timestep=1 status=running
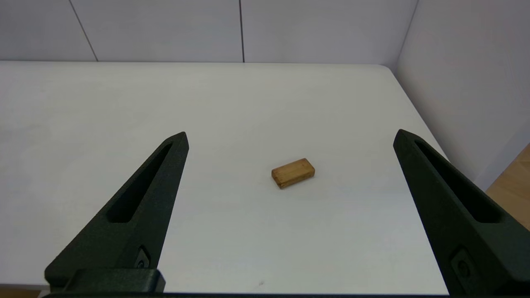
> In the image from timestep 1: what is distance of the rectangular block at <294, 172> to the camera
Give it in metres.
Roughly 0.400 m from the viewpoint.
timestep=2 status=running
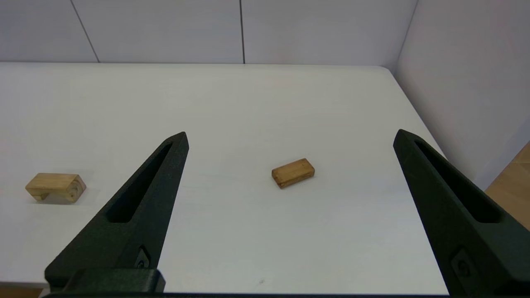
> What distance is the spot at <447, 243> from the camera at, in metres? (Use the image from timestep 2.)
The camera is 0.085 m from the spot at <447, 243>.
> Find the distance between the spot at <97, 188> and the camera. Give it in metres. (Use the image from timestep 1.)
Its depth is about 0.402 m.
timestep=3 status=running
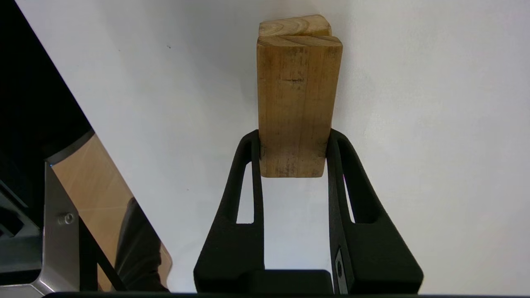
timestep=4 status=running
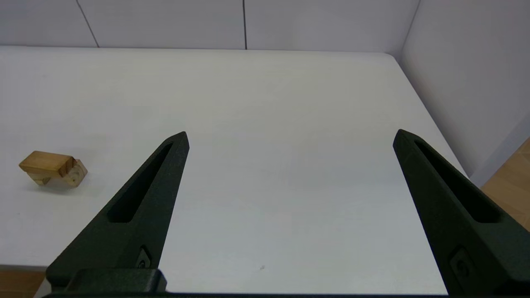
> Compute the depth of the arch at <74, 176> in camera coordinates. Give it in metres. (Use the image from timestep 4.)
I'd estimate 0.379 m.
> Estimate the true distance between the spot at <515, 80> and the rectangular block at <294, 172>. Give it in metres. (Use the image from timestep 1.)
Straight line: 0.318 m.
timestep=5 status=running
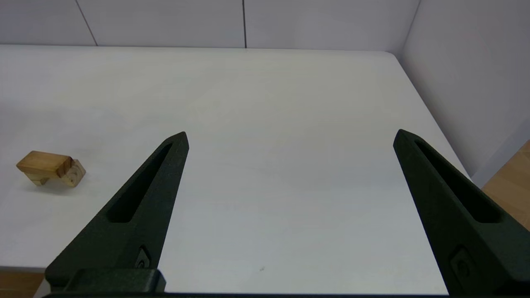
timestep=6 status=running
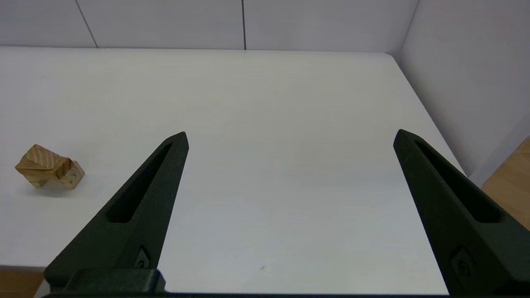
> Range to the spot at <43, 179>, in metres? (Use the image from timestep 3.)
I'd estimate 0.212 m.
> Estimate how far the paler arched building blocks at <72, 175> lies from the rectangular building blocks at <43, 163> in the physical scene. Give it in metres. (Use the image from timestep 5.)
Looks like 0.035 m.
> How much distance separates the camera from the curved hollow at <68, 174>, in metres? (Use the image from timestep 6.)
I'd estimate 0.369 m.
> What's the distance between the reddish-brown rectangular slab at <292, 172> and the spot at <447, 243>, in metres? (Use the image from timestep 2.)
Straight line: 0.317 m.
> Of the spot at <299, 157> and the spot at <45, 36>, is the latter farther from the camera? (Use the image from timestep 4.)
yes
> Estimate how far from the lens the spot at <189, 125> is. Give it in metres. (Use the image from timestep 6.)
It's roughly 0.493 m from the lens.
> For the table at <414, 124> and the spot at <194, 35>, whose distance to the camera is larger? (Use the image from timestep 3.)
the table at <414, 124>
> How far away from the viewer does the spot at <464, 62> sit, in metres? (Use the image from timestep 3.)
It's 0.173 m away.
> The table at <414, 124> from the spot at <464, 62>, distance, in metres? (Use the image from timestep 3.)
I get 0.050 m.
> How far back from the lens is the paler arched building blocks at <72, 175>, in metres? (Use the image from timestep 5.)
0.375 m or so.
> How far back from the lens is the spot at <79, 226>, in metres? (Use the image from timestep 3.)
Roughly 0.235 m.
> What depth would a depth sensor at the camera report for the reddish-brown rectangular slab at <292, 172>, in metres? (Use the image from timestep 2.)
About 0.402 m from the camera.
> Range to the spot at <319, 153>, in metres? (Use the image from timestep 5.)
I'd estimate 0.436 m.
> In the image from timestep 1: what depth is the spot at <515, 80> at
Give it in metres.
The spot at <515, 80> sits about 0.352 m away.
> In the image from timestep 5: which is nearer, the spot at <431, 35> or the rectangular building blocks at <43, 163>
I'd say the rectangular building blocks at <43, 163>.
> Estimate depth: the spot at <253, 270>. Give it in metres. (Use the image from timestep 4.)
I'd say 0.301 m.
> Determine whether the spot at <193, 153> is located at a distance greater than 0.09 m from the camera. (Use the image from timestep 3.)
yes
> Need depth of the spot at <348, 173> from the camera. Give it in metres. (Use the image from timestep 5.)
Close to 0.406 m.
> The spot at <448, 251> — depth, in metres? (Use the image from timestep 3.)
I'd say 0.302 m.
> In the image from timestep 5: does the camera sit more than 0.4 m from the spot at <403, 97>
yes
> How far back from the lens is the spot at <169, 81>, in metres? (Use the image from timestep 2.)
Approximately 0.664 m.
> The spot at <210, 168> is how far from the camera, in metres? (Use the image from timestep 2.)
Its depth is about 0.433 m.
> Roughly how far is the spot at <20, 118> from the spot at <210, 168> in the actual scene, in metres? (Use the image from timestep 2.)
~0.446 m
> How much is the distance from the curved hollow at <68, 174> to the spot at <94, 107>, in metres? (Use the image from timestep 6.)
About 0.222 m.
